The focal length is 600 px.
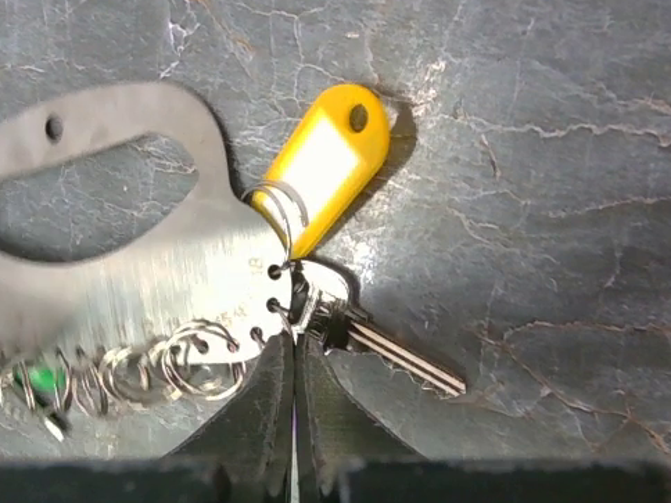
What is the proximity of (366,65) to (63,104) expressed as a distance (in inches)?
3.93

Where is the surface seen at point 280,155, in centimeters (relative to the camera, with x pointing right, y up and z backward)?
(-1.3, 2.3, -14.3)

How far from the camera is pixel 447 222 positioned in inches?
5.32

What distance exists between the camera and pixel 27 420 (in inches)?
8.74

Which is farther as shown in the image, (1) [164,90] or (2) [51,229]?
(2) [51,229]

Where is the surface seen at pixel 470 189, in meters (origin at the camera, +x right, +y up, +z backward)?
(0.029, 0.013, -0.131)

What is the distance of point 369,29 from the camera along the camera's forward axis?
13.4cm

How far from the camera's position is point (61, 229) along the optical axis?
19.1cm

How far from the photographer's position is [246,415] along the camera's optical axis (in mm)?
93

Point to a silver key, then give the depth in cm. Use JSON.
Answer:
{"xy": [383, 341], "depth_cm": 14.7}

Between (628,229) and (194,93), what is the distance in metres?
0.108

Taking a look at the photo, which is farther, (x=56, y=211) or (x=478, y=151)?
(x=56, y=211)

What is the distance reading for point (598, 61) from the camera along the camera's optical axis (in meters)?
0.116

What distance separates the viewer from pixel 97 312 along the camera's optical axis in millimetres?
186

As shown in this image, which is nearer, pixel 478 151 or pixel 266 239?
pixel 478 151

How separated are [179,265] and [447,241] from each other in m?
0.076

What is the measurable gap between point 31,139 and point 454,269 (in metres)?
0.140

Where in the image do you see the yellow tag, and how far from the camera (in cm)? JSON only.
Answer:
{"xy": [323, 165], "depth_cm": 13.5}

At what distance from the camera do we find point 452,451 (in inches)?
5.74
